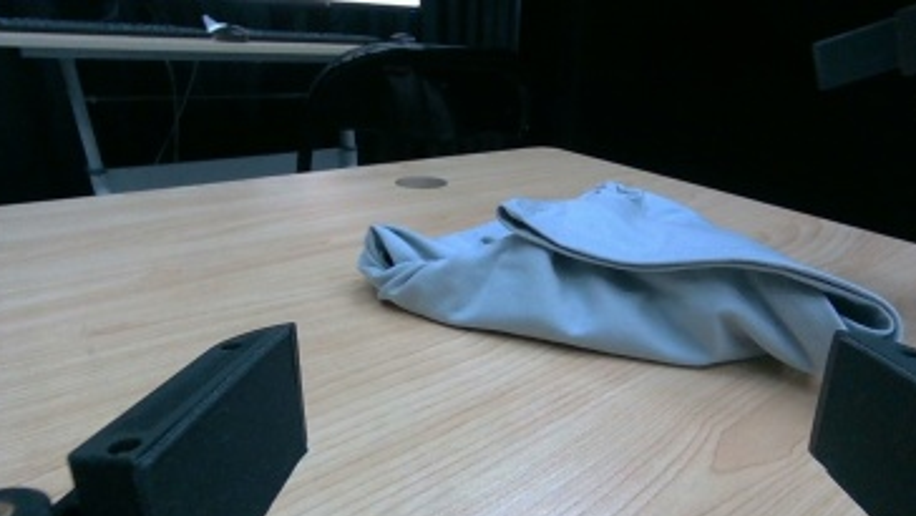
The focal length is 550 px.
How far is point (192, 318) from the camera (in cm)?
26.6
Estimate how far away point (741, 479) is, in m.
0.186
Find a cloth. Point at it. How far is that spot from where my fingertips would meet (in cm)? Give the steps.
Where the fingertips would meet: at (547, 338), depth ≈ 11.4 cm
Cloth: at (602, 270), depth ≈ 26.1 cm
Ahead = object depth − fingertip depth = 26.1 − 11.4 = 14.7 cm
Right of the fingertips ≈ 3.9 cm
Down from the fingertips ≈ -2.3 cm
Distance = √(ahead² + right² + down²) = √(14.7² + 3.9² + (-2.3)²) = 15.4 cm
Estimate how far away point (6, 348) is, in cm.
23.4
